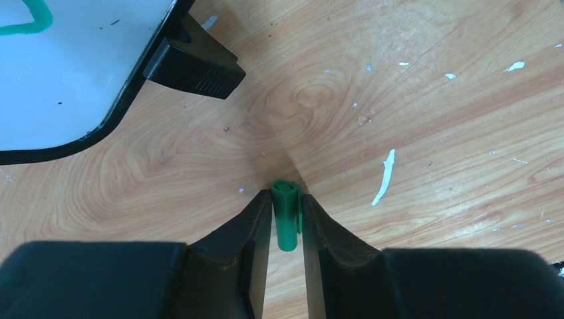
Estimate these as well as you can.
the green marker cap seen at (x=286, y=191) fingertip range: 11 millimetres
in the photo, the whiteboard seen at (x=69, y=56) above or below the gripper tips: above
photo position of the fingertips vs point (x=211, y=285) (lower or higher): higher
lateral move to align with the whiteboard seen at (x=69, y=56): left by 55 millimetres
